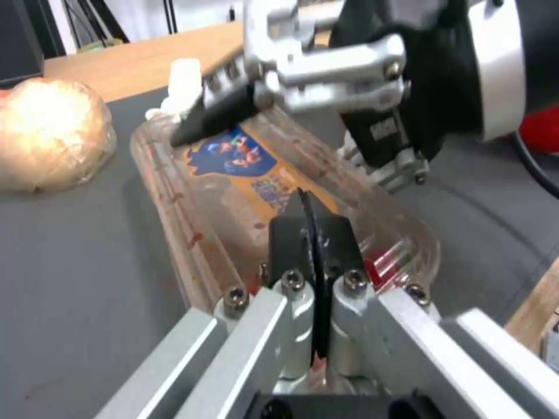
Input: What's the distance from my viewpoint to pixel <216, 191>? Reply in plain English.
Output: The camera is 224 millimetres from pixel <216, 191>.
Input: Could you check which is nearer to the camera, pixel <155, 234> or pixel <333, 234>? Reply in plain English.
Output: Pixel <333, 234> is in front.
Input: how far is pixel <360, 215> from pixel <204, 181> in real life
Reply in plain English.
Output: Best guess: 123 millimetres.
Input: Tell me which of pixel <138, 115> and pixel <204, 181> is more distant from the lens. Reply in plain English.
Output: Looks like pixel <138, 115>.
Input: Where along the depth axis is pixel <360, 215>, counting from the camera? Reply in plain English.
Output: 204 millimetres, roughly.
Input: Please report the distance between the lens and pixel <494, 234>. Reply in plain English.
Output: It's about 182 millimetres away.
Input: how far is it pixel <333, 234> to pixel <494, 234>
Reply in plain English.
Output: 134 millimetres
